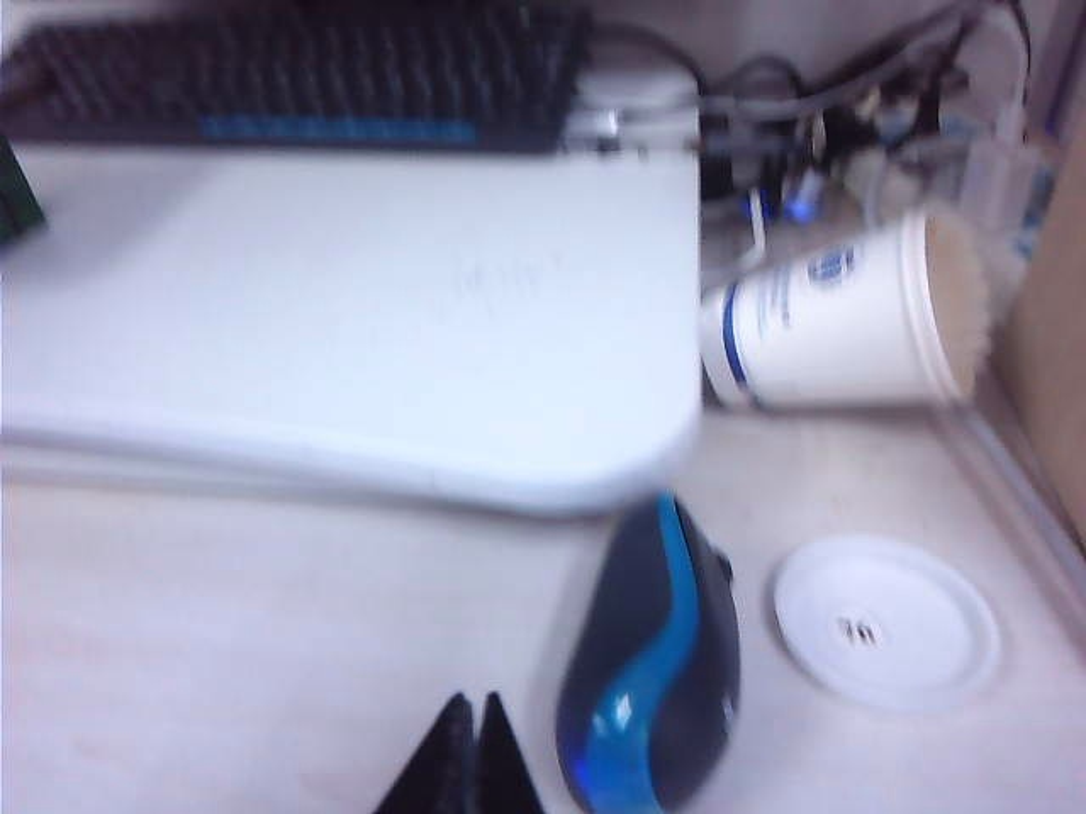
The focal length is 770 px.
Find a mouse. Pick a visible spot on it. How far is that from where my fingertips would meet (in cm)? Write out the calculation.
Where the fingertips would meet: at (480, 704), depth ≈ 9.6 cm
Mouse: at (650, 687), depth ≈ 19.1 cm
Ahead = object depth - fingertip depth = 19.1 - 9.6 = 9.5 cm
Right of the fingertips ≈ 3.3 cm
Down from the fingertips ≈ 3.3 cm
Straight-line distance = √(ahead² + right² + down²) = √(9.5² + 3.3² + 3.3²) = 10.6 cm
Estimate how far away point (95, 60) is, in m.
0.551
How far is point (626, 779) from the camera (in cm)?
18.7
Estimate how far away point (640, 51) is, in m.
0.567
